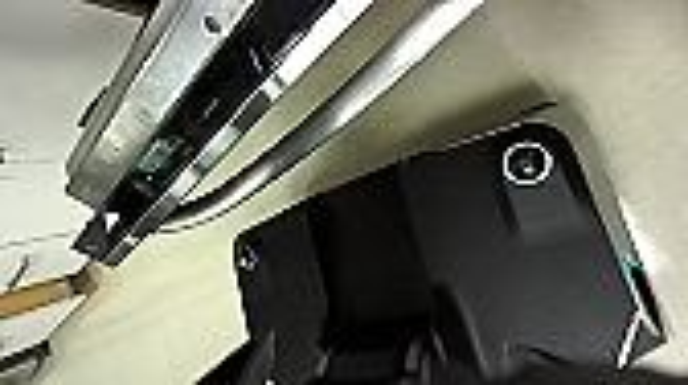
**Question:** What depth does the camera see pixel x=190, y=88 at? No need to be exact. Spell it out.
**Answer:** twenty-seven centimetres

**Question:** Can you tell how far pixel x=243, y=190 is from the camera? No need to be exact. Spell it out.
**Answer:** thirty-eight centimetres

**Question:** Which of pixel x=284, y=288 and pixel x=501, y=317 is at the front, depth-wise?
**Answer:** pixel x=501, y=317

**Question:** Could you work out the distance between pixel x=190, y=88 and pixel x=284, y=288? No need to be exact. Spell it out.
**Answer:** fifty centimetres

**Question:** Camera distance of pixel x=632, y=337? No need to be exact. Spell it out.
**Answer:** forty-two centimetres

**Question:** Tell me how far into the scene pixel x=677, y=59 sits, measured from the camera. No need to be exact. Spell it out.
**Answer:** sixty centimetres

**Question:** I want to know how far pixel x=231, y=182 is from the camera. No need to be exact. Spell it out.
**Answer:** thirty-nine centimetres

